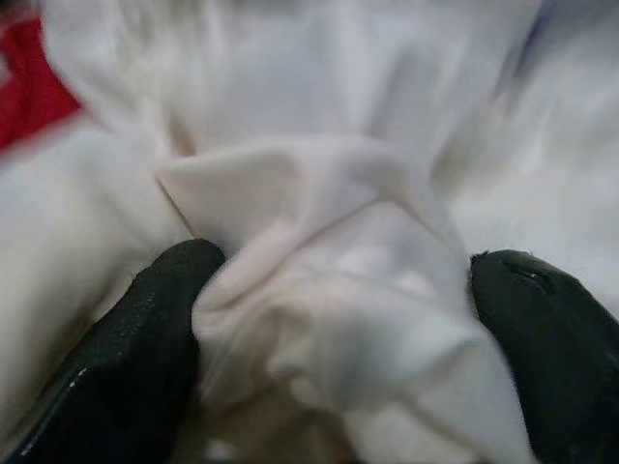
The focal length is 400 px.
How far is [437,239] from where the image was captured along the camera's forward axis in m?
0.09

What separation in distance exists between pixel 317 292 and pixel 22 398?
0.06 m

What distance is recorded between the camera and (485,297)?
82 millimetres

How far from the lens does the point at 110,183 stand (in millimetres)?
94

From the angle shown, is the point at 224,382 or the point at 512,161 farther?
the point at 512,161

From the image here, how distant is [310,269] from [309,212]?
0.038ft

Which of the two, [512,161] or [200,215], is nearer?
[200,215]

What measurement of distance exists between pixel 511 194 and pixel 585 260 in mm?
26

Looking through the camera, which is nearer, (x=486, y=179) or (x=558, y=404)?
(x=558, y=404)

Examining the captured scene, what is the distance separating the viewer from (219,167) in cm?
8.7

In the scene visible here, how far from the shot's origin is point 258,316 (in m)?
0.07

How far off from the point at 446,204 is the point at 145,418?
88 millimetres

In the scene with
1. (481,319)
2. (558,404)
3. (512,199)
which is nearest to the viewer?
(558,404)

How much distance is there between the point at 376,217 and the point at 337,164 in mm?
13

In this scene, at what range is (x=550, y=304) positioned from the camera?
6.7 centimetres

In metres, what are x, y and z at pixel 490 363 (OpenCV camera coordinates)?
(0.029, 0.022, 0.065)

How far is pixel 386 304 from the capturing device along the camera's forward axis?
0.207 feet

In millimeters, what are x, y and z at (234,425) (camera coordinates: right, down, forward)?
(-16, 38, 76)

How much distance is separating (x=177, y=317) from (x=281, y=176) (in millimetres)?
33

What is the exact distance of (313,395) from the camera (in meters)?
0.07

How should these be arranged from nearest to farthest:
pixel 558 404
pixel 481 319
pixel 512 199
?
pixel 558 404 < pixel 481 319 < pixel 512 199

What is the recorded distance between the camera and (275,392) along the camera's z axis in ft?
0.23

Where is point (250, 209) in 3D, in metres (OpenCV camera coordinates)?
(-0.013, -0.005, 0.083)
